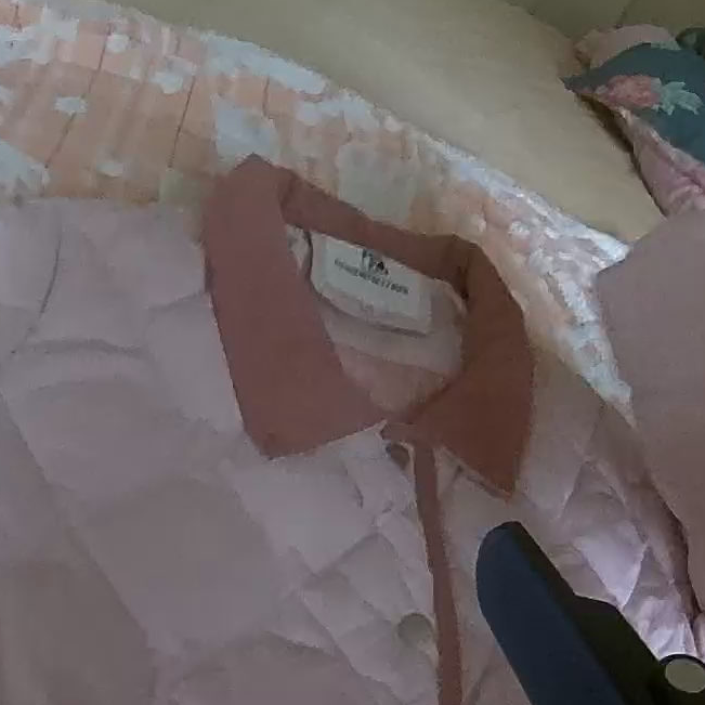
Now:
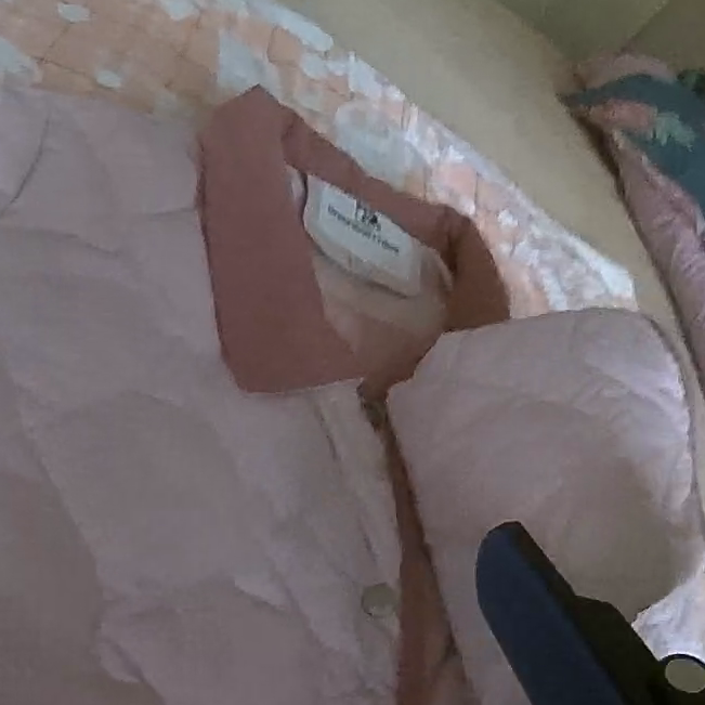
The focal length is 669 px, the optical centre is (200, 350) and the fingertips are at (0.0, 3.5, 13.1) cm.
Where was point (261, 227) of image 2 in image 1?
[269, 298]
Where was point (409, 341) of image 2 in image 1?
[428, 377]
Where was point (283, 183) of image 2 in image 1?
[286, 248]
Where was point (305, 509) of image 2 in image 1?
[337, 557]
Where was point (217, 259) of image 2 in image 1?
[230, 337]
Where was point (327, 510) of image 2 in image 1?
[358, 555]
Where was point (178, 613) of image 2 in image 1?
[225, 667]
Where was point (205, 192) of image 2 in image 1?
[212, 273]
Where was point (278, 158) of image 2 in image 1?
[280, 224]
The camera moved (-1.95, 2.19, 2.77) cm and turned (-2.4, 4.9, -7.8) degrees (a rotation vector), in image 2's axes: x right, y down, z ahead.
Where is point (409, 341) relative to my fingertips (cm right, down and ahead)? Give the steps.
Match in image 1: (428, 377)
Lens distortion: small
Without the rotation = (428, 377) rotated by (2.4, -4.9, 7.8) degrees = (362, 375)
Disparity in x = 362 - 409 = -47 px
Pixels from centre = 362 - 200 = 162 px
Depth = (focal length * move right - pixels from centre * move ahead) / disparity = (669 * (-1.95) - 162 * 2.77) / (-47) = (-1304.55 - 448.74) / (-47) = -1753.29 / (-47) = 37.3 cm
Right of the camera ≈ 12.1 cm
Down from the camera ≈ -0.5 cm
Offset = (right, down, depth) - fingertips = (12.1, -0.5, 37.3) - (0.0, 3.5, 13.1) = (12.1, -4.0, 24.2) cm
Between the fingers? no
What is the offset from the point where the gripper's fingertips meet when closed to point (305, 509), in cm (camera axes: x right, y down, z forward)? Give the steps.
Match in image 1: (337, 557)
Lens distortion: small
Without the rotation = (337, 557) rotated by (2.4, -4.9, 7.8) degrees = (251, 537)
Disparity in x = 251 - 305 = -54 px
Pixels from centre = 251 - 200 = 51 px
Depth = (focal length * move right - pixels from centre * move ahead) / disparity = (669 * (-1.95) - 51 * 2.77) / (-54) = (-1304.55 - 141.27) / (-54) = -1445.82 / (-54) = 26.8 cm
Right of the camera ≈ 4.3 cm
Down from the camera ≈ 6.5 cm
Offset = (right, down, depth) - fingertips = (4.3, 6.5, 26.8) - (0.0, 3.5, 13.1) = (4.3, 3.0, 13.7) cm
Between the fingers? no
